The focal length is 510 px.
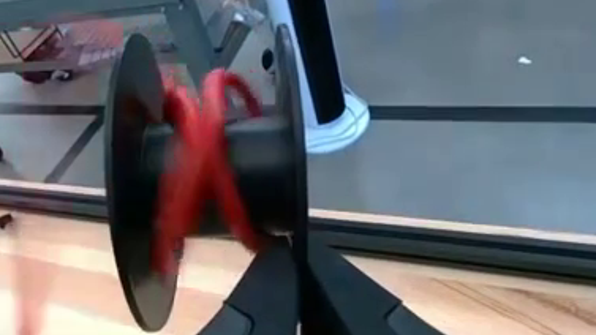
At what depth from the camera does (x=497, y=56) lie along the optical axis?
1875 mm

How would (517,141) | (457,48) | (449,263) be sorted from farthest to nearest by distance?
(457,48)
(517,141)
(449,263)

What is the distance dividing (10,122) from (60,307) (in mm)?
2122

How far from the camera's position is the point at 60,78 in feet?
7.907

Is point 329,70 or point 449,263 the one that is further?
point 329,70

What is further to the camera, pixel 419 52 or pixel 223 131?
pixel 419 52

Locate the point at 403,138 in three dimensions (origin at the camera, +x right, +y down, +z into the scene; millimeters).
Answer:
(330, -93, 1668)

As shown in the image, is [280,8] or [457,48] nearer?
[280,8]

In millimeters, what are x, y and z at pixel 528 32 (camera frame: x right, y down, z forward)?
(827, -488, 1941)

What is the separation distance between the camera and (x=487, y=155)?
1.542 metres

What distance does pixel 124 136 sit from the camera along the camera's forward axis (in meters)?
0.105

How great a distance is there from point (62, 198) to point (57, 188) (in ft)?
0.069

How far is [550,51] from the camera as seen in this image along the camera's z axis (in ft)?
6.014

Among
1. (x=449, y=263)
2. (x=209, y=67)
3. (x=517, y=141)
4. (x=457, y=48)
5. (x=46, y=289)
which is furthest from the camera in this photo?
(x=457, y=48)

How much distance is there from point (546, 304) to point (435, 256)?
76 mm

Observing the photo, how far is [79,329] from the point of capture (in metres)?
0.413

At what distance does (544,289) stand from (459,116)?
1400mm

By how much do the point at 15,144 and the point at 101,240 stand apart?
1.892 meters

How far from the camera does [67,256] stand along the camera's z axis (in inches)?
18.79

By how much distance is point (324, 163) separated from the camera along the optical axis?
165.0 centimetres

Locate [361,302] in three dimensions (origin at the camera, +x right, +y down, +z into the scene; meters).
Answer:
(0.009, 0.020, 0.077)

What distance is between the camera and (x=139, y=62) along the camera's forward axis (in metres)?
0.114

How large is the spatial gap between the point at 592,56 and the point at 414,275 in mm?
1695
